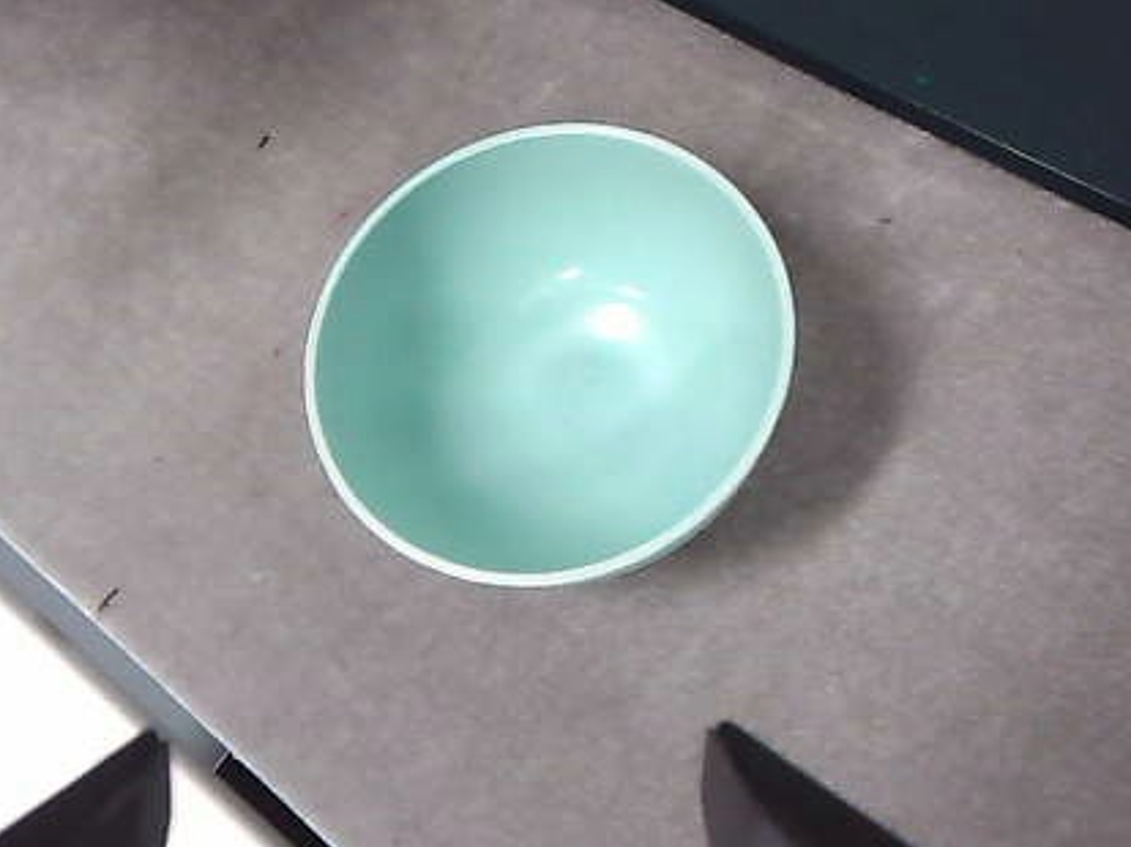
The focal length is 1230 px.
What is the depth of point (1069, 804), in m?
0.283
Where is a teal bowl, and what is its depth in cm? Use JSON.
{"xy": [553, 337], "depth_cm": 35.5}
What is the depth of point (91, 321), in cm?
41.0
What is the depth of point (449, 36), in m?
0.402
